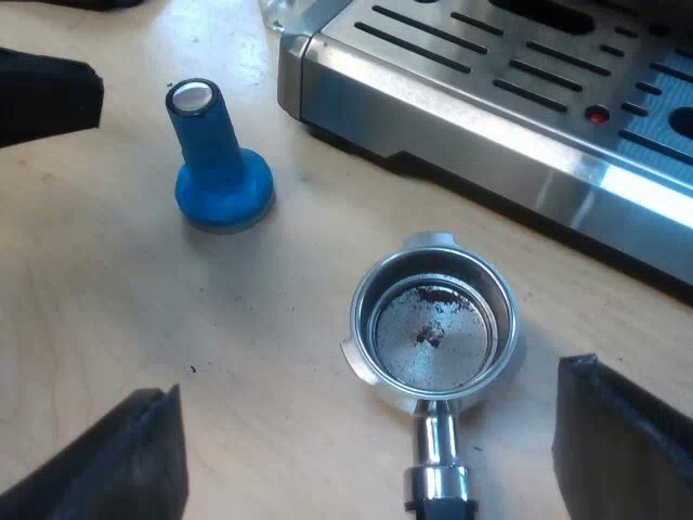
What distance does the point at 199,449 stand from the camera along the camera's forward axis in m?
0.280

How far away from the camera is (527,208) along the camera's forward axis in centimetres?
30.8

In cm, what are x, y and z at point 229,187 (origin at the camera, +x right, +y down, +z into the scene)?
(-6.3, -4.2, 32.9)

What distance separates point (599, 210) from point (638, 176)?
0.068ft

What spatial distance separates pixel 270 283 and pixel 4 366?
0.127m

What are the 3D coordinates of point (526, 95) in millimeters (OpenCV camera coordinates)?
(78, -81, 305)

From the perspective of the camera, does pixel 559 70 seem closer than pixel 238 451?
No

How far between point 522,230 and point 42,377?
0.778 feet

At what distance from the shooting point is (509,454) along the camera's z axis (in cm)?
27.1

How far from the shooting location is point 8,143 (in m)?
0.218

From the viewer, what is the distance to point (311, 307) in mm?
314

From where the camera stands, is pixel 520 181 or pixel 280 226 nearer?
pixel 520 181

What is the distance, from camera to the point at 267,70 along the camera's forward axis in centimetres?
40.7

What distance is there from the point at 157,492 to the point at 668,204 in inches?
9.40

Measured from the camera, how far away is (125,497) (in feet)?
0.277

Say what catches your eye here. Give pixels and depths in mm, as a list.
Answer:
- metal holder (433, 325): 254 mm

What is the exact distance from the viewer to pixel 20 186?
0.368 meters

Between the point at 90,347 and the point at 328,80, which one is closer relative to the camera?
the point at 90,347
